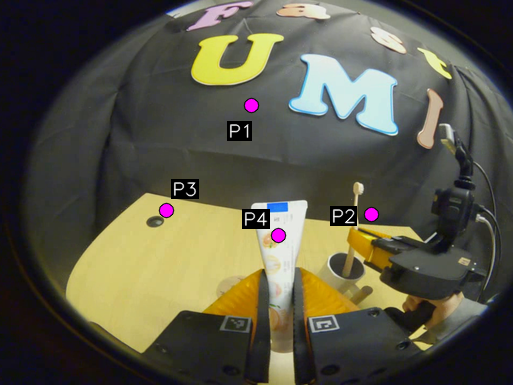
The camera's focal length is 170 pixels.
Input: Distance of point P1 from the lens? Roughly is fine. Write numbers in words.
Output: five hundred five millimetres
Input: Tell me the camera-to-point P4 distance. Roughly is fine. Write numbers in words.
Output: ninety-nine millimetres
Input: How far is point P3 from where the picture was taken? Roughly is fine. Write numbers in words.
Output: five hundred fifty-two millimetres
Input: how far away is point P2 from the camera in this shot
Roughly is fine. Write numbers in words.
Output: five hundred ninety-five millimetres
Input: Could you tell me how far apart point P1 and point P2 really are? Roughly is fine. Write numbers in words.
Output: six hundred seventy-one millimetres
